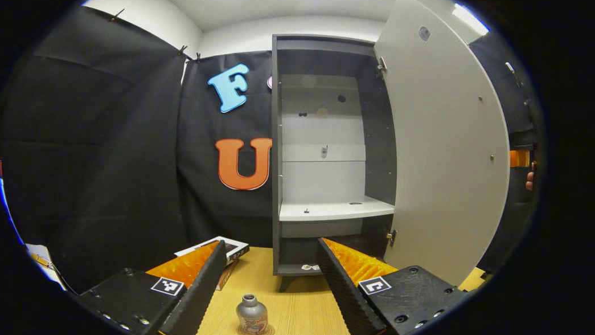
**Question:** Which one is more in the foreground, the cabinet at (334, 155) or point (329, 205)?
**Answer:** point (329, 205)

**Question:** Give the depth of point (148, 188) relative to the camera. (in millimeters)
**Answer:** 660 mm

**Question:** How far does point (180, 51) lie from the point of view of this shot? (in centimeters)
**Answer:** 75.1 cm

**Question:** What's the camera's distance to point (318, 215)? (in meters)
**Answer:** 0.439 m

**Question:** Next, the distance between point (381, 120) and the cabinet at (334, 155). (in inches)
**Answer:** 9.6 in

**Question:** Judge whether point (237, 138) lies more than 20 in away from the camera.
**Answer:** yes

